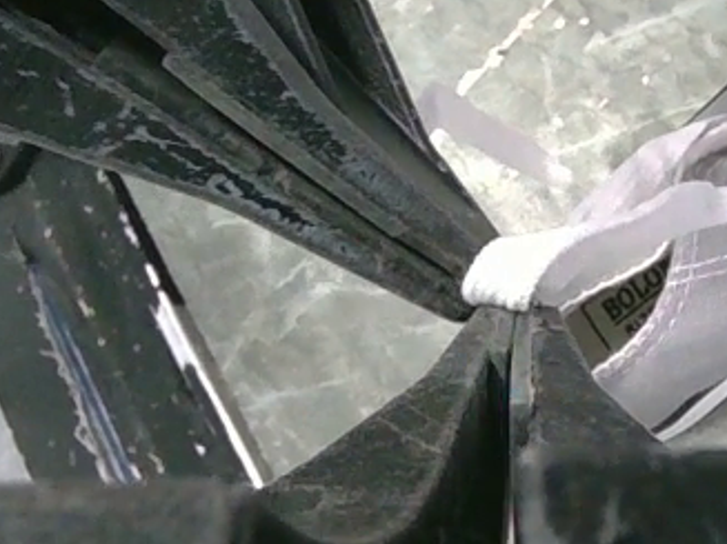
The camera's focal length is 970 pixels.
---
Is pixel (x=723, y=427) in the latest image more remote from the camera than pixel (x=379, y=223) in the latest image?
Yes
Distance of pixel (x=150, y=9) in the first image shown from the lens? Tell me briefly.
12.1 cm or so.
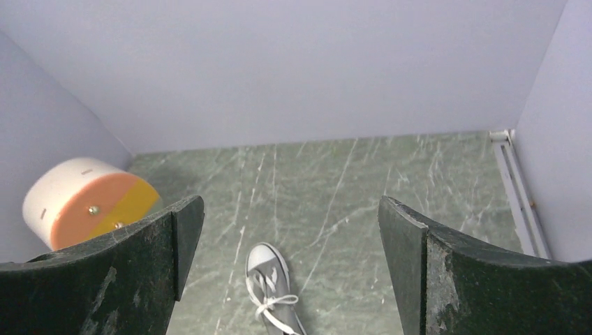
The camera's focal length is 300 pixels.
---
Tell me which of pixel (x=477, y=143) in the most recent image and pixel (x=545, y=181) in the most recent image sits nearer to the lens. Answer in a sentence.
Pixel (x=545, y=181) in the most recent image is in front.
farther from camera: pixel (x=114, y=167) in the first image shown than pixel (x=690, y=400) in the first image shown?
No
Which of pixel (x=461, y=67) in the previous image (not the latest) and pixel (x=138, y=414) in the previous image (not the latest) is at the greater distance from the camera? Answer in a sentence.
It would be pixel (x=138, y=414) in the previous image (not the latest).
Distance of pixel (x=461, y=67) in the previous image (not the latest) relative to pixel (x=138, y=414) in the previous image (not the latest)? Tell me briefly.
About 20.5 cm apart.
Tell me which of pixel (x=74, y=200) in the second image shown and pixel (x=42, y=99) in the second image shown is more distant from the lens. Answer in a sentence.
Pixel (x=42, y=99) in the second image shown sits farther back.
